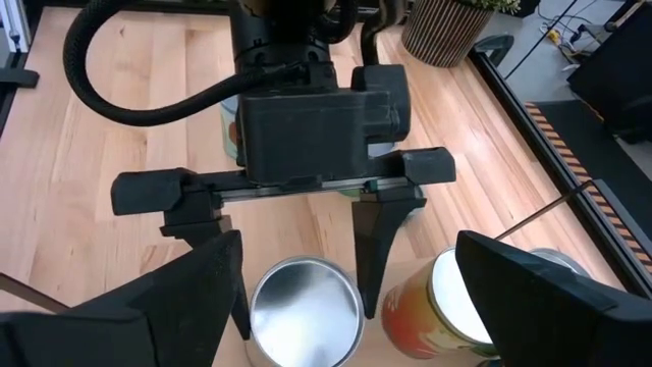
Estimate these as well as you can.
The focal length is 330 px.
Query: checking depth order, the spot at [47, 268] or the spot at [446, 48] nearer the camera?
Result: Should be the spot at [47, 268].
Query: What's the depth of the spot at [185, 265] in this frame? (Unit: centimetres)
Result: Depth: 7.7 cm.
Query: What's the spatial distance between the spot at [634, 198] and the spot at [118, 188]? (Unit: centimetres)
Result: Roughly 246.3 cm.
